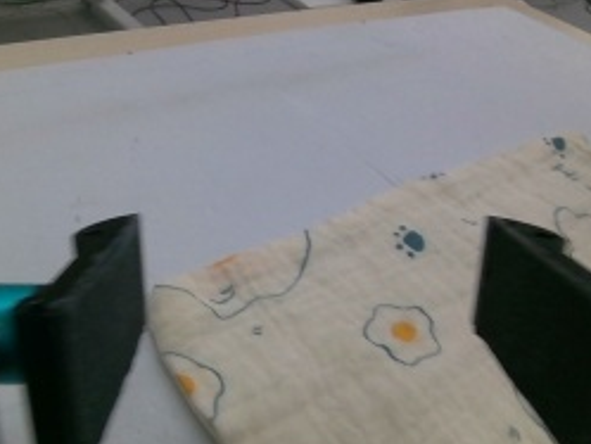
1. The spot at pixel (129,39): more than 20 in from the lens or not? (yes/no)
No
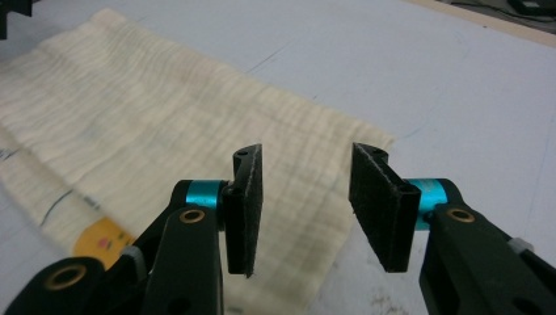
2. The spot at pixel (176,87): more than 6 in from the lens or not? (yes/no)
Yes
